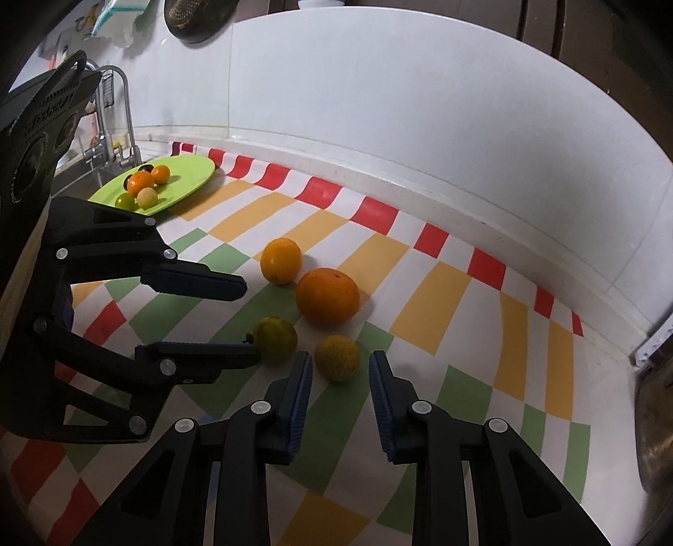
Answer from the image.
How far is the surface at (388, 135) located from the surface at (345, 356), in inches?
9.2 in
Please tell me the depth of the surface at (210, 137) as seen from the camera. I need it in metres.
0.343 m
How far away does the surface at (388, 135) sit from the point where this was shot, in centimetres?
24.2 cm
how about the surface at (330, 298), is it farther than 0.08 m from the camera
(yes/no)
yes
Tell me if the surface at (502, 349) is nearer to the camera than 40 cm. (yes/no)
yes
